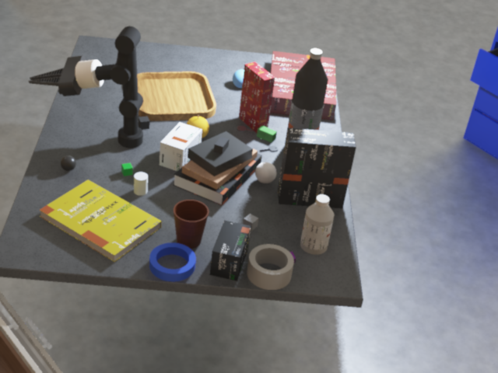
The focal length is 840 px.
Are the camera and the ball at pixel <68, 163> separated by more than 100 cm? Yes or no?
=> yes
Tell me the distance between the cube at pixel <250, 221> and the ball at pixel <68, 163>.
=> about 50 cm
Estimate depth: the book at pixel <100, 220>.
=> about 200 cm
